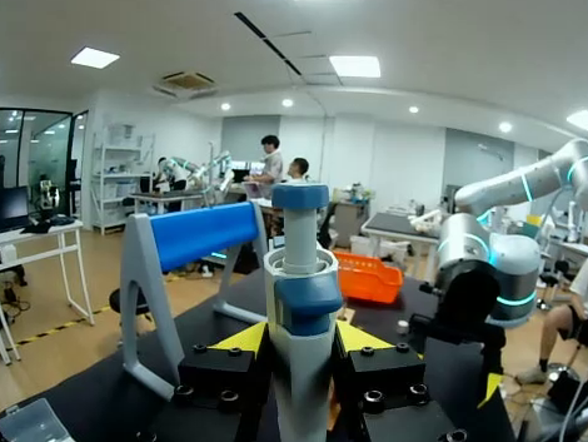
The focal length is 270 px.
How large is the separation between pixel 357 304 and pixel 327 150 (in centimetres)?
527.2

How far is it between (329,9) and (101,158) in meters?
3.912

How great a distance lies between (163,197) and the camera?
297.3 centimetres

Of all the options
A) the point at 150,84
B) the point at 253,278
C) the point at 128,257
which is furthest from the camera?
the point at 150,84

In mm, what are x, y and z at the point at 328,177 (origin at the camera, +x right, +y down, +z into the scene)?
(743, -948, 5679)

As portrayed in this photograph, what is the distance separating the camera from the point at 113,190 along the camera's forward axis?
375.0cm

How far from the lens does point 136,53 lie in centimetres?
246.4

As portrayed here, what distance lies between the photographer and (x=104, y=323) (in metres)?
1.474

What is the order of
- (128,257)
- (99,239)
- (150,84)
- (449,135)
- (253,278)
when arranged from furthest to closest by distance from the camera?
(449,135) > (150,84) > (99,239) > (253,278) > (128,257)

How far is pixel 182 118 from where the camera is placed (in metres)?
5.273

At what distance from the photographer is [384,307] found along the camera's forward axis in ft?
2.240

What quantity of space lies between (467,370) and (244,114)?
21.424ft

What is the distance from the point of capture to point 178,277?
98.63 inches

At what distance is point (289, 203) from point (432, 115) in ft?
17.178

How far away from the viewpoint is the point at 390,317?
24.61 inches

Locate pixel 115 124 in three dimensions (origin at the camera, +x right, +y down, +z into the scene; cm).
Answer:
(-312.9, -169.5, 367.1)

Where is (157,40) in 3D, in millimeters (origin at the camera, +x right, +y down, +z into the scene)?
(-1604, -2099, 2259)

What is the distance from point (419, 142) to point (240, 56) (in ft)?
12.651

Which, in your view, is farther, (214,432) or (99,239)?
(99,239)

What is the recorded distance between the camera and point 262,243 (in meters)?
0.526

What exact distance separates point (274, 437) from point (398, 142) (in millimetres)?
5582

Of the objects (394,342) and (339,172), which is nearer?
(394,342)
